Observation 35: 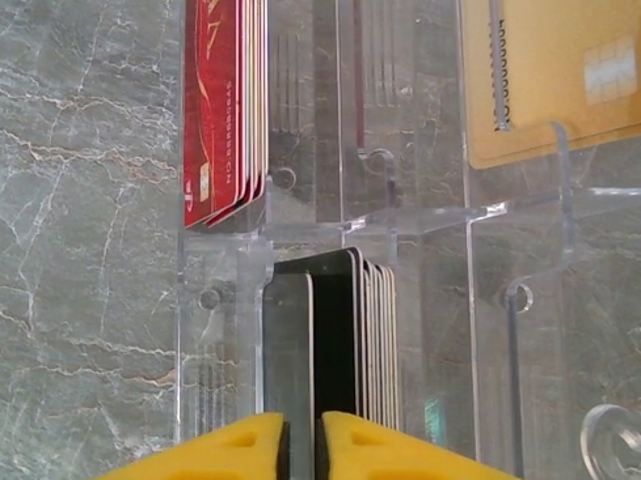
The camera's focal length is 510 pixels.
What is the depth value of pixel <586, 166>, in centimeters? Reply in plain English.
Somewhere near 19.5cm.
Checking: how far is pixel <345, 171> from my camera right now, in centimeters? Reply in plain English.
Estimated at 18.3cm.
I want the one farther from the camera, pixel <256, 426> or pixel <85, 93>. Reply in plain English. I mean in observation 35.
I think pixel <85, 93>.
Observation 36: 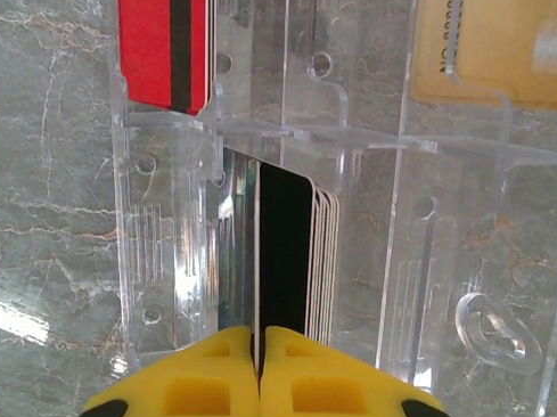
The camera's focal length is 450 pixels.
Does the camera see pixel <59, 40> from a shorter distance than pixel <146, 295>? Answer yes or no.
Yes
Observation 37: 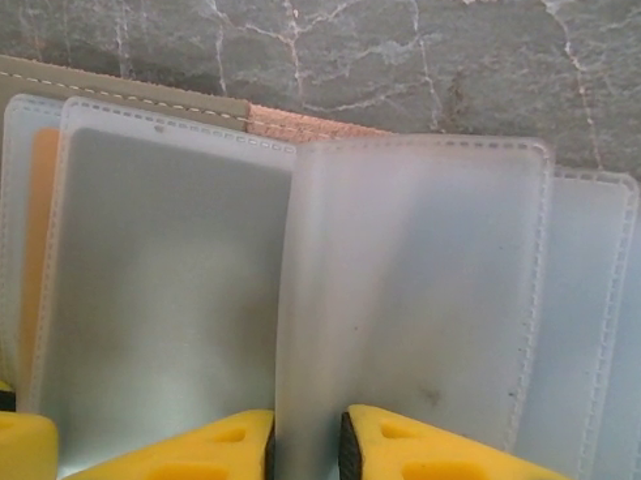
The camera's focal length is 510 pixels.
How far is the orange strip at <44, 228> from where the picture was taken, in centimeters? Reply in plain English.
That's 9.7cm.
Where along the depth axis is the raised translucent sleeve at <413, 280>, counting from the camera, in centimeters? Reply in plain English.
Depth: 8.4cm.
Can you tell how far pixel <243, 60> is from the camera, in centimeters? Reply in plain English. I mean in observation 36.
About 16.2cm from the camera.
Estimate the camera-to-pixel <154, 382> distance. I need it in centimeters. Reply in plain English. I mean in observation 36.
Estimated at 6.9cm.
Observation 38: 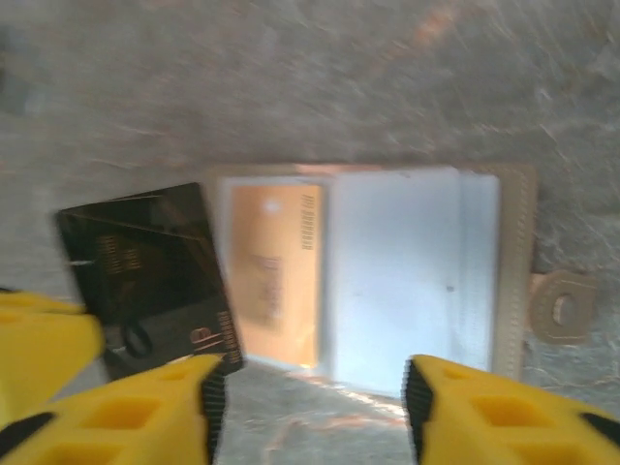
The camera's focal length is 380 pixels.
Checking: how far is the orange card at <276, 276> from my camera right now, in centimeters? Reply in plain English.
18.4cm.
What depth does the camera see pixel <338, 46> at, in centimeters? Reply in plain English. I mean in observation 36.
About 16.9cm.
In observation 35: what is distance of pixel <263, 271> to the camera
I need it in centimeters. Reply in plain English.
It's roughly 17.6cm from the lens.
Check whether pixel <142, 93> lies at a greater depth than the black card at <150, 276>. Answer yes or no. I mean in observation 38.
Yes
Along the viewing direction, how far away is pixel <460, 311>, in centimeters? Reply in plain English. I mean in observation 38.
It's roughly 14.3cm from the lens.
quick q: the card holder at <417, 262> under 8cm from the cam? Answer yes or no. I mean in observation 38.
No
